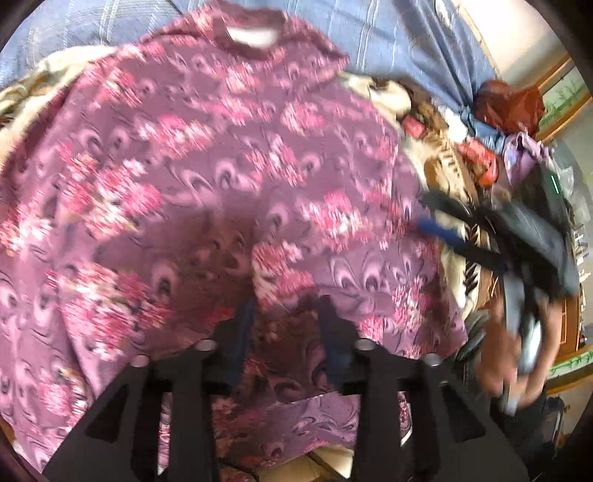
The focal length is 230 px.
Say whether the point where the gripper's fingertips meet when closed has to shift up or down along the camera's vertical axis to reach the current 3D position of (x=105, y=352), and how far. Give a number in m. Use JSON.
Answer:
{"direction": "down", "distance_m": 0.024}

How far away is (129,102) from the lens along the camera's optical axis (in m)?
0.13

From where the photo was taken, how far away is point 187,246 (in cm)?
13.9

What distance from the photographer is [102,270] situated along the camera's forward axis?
0.318 ft

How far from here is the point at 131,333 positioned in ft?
0.32

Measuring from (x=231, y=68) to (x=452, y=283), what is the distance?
43.0 cm

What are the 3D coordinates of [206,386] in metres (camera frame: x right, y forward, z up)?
(-0.026, 0.062, -0.048)

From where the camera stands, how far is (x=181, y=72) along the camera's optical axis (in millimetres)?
173

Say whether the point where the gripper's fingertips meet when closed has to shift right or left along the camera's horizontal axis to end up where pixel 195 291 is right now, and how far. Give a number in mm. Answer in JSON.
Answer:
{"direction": "left", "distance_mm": 57}

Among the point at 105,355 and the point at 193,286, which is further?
the point at 193,286

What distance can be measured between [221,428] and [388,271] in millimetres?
195

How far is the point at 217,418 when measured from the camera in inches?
3.83

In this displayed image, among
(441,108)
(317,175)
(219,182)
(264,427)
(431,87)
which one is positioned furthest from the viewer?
(441,108)

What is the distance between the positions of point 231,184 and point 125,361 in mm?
142

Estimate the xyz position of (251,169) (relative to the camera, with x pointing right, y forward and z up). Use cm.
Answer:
(-2.8, 18.2, 6.1)

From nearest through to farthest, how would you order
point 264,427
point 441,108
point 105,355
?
point 105,355 → point 264,427 → point 441,108

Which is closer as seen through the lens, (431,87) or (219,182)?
(219,182)

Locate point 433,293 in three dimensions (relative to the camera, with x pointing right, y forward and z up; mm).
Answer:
(180, 230, -63)

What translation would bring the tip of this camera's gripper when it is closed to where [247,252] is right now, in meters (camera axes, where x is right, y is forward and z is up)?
(-0.026, 0.029, 0.027)

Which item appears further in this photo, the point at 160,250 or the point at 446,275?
the point at 446,275

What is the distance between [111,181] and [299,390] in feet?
0.57

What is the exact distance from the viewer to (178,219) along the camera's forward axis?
0.14 metres

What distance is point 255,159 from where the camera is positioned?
0.19 meters

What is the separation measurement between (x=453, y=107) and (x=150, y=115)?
79.8 centimetres

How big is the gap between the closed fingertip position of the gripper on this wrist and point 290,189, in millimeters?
98

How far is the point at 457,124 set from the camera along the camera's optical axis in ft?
1.45

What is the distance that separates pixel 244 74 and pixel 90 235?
0.26 metres
